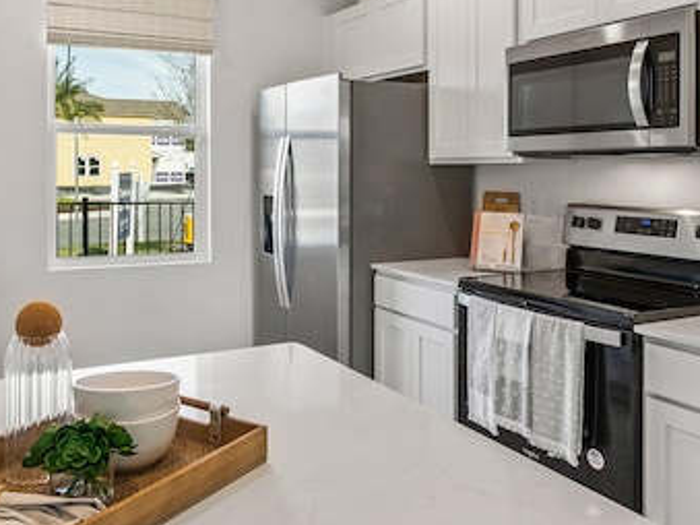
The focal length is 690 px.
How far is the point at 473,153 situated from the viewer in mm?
3070

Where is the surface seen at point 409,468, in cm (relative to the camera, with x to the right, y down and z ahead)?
(8, 29, 101)

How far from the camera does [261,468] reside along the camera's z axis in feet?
3.21

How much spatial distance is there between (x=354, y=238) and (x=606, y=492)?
1.43 m

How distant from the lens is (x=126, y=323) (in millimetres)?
3652

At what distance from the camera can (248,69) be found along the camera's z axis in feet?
12.6

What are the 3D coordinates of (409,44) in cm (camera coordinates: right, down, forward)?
(29, -107, 338)

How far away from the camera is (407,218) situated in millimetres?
3284

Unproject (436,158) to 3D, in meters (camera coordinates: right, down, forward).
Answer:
(0.40, -0.49, 3.26)

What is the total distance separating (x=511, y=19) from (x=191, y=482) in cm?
249

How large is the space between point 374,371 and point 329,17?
2083 mm

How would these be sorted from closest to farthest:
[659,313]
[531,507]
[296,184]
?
[531,507] → [659,313] → [296,184]

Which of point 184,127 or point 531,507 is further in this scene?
point 184,127

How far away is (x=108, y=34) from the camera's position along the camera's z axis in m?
3.40

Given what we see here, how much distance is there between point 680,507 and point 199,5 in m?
3.13

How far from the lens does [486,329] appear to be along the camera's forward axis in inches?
100

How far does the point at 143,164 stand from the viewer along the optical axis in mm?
3734

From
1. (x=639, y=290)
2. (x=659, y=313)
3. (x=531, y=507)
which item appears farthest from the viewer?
(x=639, y=290)

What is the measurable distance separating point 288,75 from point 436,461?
10.7ft

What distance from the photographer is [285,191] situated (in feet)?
11.3

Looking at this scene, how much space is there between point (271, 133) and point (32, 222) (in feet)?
4.31

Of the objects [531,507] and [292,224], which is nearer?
[531,507]

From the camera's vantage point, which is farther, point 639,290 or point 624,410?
point 639,290
